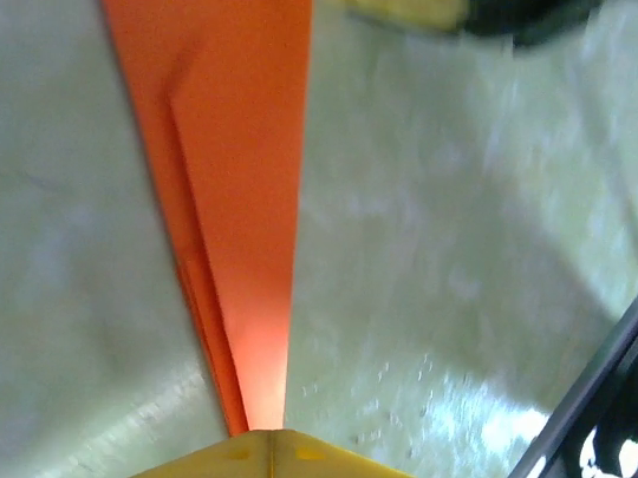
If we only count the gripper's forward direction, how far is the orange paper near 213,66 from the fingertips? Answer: 7.6 centimeters
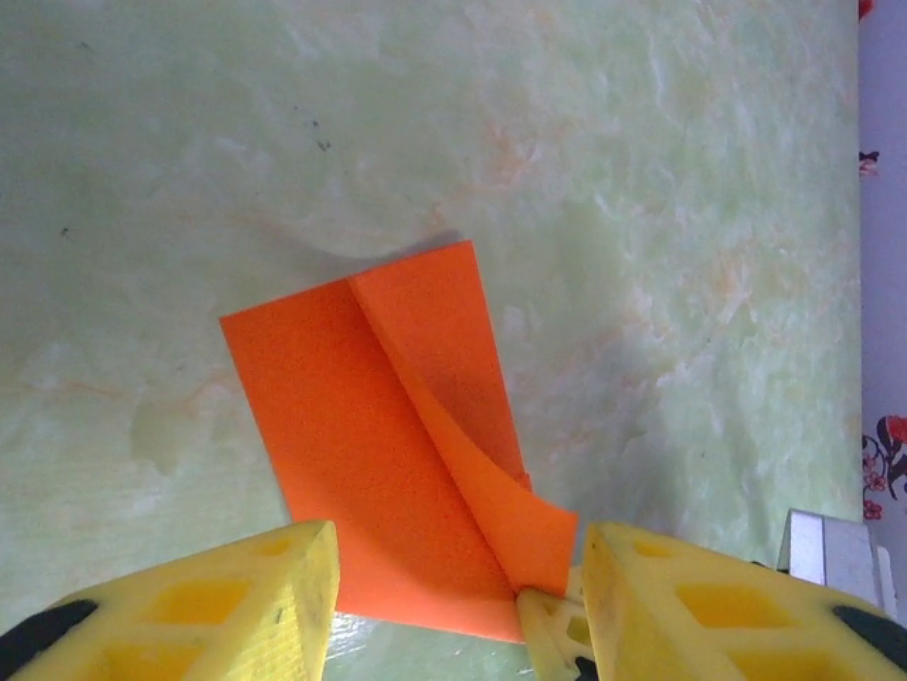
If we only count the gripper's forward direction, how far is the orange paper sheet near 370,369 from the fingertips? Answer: 9.4 centimeters
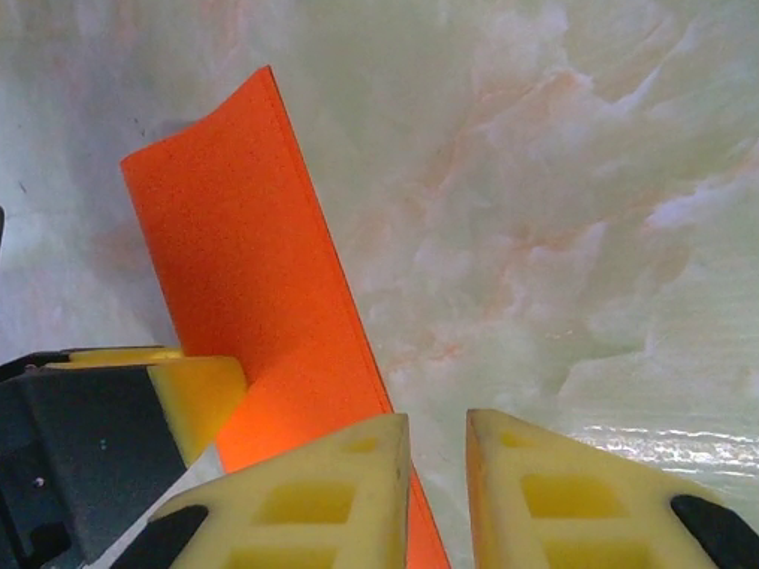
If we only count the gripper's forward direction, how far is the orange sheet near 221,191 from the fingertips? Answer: 13.1 centimeters
